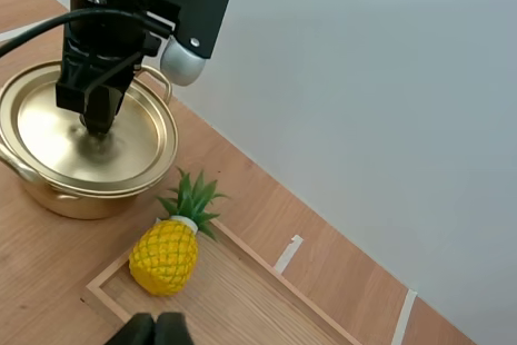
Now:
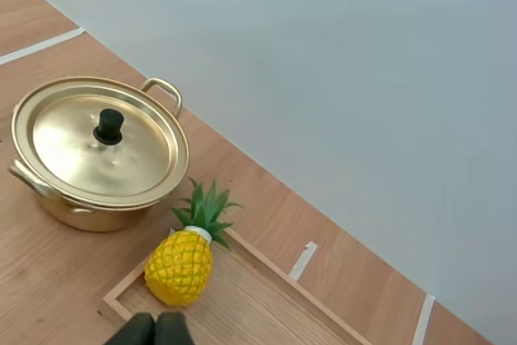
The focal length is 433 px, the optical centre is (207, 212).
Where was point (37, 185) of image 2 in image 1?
[21, 170]
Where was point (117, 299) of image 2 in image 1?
[100, 287]
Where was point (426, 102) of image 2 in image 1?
[415, 99]
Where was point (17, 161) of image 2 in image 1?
[1, 145]
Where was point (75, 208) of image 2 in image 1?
[60, 195]
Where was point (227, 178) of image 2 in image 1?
[215, 169]
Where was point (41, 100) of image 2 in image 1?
[27, 83]
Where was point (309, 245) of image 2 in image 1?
[295, 238]
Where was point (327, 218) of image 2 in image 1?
[313, 212]
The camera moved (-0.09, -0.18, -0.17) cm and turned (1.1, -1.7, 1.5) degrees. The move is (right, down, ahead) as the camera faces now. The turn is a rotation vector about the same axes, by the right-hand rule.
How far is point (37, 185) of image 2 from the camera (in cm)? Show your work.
Match in image 1: (21, 170)
Lens distortion: small
Corrected for the turn = (21, 170) rotated by (-1.1, 1.7, -1.5) degrees = (35, 183)
Shift in x = 35 - 37 = -2 px, too small to triangulate
Estimated depth ≈ 34.0 cm
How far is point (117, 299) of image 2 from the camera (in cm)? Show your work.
Match in image 1: (100, 287)
Lens distortion: small
Corrected for the turn = (100, 287) rotated by (-1.1, 1.7, -1.5) degrees = (115, 298)
Shift in x = 115 - 117 = -2 px, too small to triangulate
Estimated depth ≈ 39.1 cm
